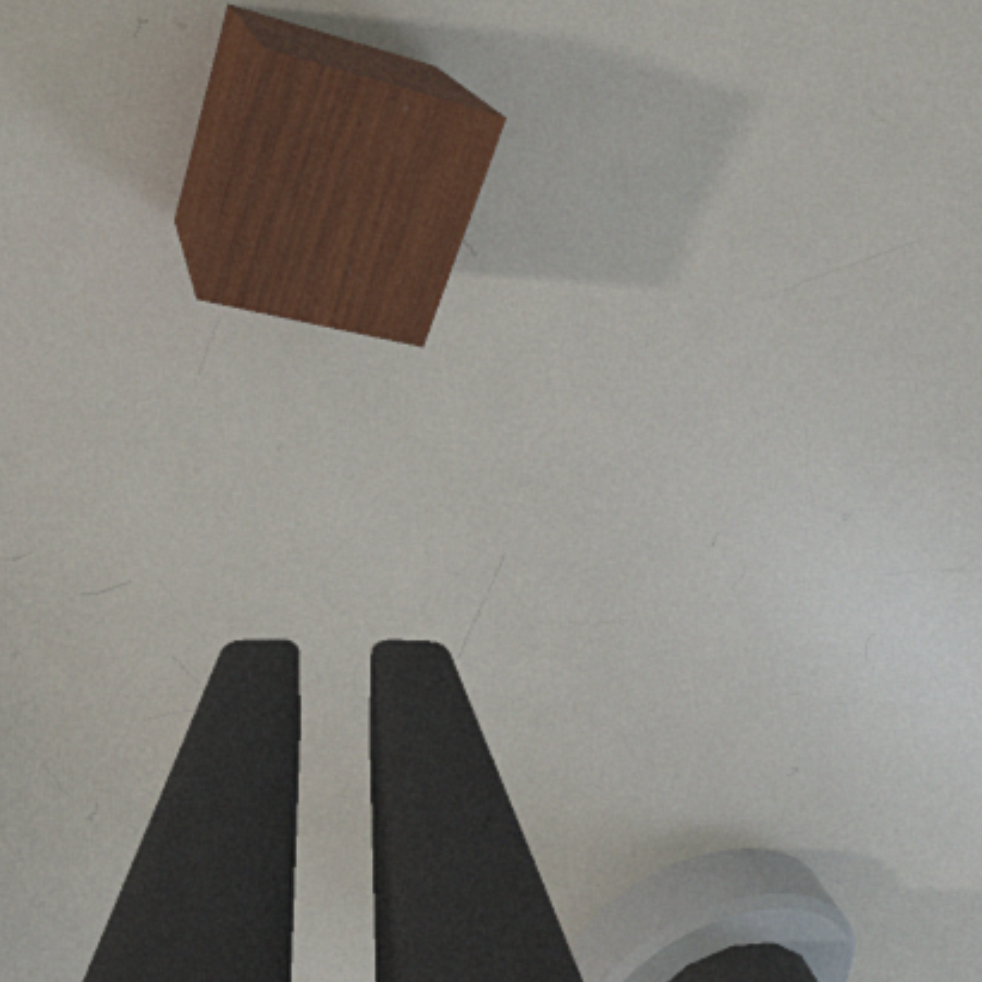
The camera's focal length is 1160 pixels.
What's the distance to the cube from the camera position?
18.0 cm.
does the gripper need to shift left to line up with the point at column 741, row 928
Answer yes or no.
No
The point at column 13, row 670 is on the left or the right of the end effector?
Hmm, left.
Exercise: find the lateral displacement from the fingertips to the cube.
0.1 cm to the left, roughly.
What's the approach distance from the fingertips to the point at column 741, row 928?
Around 12.8 cm forward.
What is the remaining forward travel for the fingers to reach the point at column 13, row 670?
It's 11.3 cm.
